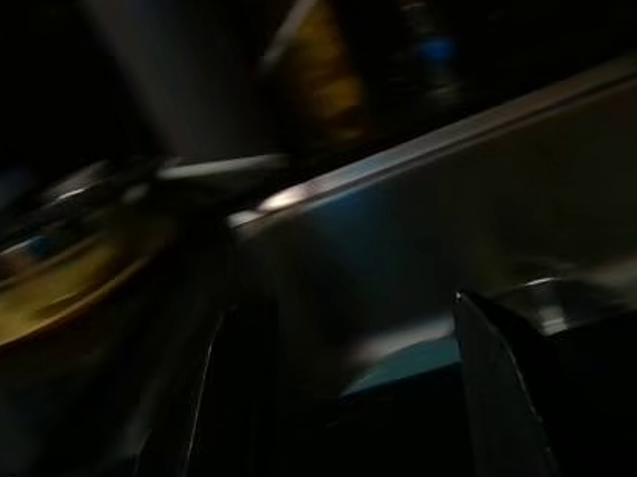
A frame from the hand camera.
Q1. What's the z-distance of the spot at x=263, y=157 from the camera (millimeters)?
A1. 601 millimeters

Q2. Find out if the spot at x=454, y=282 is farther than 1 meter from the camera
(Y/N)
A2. N

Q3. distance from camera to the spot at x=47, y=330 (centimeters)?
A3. 49.7 centimeters

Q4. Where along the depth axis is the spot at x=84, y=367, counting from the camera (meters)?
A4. 0.415 meters

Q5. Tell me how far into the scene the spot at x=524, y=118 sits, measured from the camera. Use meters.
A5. 0.565 meters

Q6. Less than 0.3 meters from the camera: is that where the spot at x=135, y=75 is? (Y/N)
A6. N

